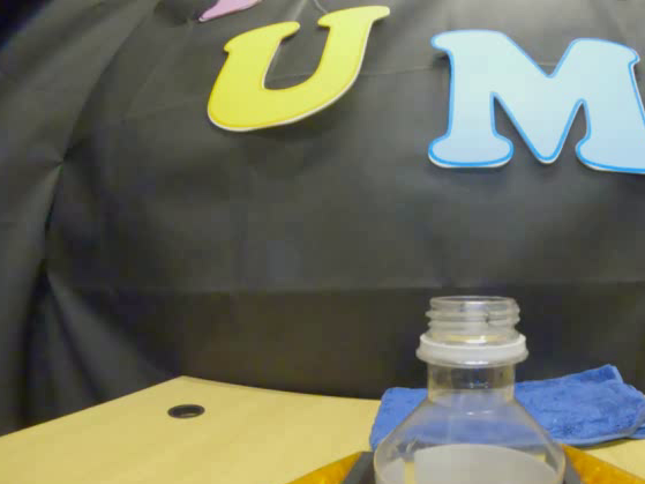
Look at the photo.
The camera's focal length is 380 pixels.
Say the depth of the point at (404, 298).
45.1 centimetres
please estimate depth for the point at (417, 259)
45.0 centimetres
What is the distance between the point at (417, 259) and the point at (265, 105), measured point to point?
35.9 centimetres
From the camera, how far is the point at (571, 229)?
38.9 centimetres
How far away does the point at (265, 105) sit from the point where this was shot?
54.7 centimetres
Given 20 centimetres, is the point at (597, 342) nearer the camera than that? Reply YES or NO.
NO
